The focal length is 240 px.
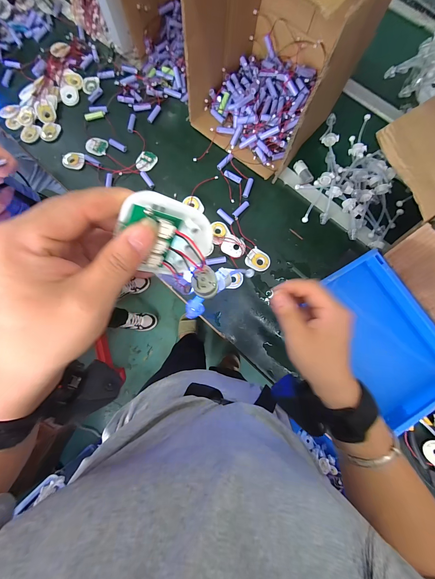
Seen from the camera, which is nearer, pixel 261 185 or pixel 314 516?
pixel 314 516

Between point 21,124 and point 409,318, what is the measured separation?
3.676 feet

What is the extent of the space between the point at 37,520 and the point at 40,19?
50.72 inches

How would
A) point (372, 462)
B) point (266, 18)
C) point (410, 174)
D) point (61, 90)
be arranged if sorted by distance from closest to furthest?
point (372, 462)
point (410, 174)
point (266, 18)
point (61, 90)

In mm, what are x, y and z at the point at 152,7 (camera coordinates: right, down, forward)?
(-177, -770, 664)

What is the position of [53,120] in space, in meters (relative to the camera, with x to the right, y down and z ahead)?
(-0.478, -0.493, 0.709)

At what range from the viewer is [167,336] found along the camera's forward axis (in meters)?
1.326

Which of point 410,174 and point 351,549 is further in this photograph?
point 410,174

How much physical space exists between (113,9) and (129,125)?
0.888 feet

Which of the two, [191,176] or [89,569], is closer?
[89,569]

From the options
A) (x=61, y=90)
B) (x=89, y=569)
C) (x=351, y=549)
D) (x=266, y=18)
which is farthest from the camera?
(x=61, y=90)

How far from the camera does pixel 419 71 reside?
668mm

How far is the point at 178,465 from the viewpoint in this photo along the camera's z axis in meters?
0.180

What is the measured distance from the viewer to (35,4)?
78.3 centimetres

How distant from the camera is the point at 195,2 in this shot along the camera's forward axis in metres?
0.460

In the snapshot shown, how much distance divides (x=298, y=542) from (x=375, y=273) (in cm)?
50.9

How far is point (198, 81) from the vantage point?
601mm

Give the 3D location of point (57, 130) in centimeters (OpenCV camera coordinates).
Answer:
(-46.3, -45.9, 70.4)

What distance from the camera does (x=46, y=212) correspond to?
0.110 meters

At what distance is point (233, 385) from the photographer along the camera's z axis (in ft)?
1.380

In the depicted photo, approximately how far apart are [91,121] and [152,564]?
3.041 ft

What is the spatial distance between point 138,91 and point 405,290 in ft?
2.884

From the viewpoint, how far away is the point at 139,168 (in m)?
0.665
